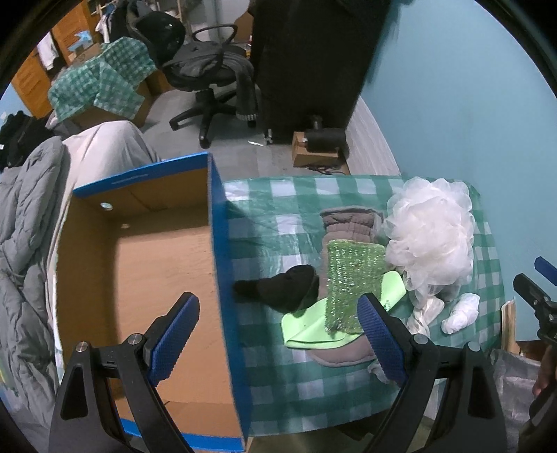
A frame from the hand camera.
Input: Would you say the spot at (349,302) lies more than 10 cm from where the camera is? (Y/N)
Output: Y.
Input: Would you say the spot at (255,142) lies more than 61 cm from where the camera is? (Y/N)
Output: Y.
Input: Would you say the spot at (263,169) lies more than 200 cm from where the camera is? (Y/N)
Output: N.
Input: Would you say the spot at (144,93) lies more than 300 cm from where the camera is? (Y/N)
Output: N.
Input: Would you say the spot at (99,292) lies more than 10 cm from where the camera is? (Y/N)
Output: Y.
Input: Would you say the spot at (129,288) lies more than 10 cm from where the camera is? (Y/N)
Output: Y.
